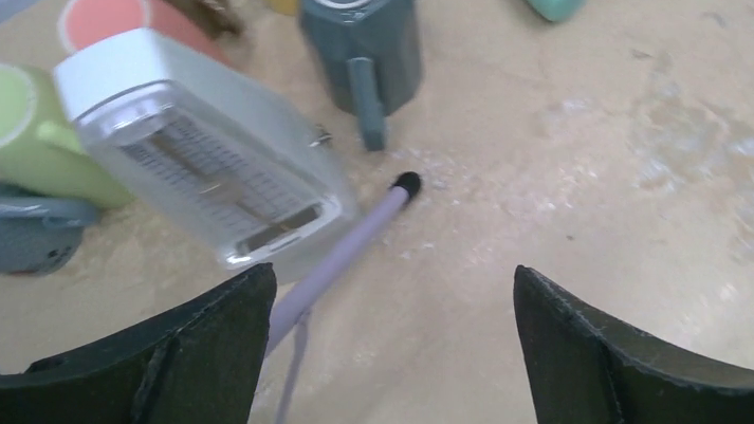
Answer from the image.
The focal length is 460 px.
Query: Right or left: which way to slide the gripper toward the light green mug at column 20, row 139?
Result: My answer: left.
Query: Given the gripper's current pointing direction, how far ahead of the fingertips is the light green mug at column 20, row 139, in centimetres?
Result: 11.9 cm from the fingertips.
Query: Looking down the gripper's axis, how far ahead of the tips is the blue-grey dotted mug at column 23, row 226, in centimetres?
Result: 10.6 cm.
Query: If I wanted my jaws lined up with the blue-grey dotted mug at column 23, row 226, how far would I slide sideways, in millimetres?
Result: Something like 253 mm left.
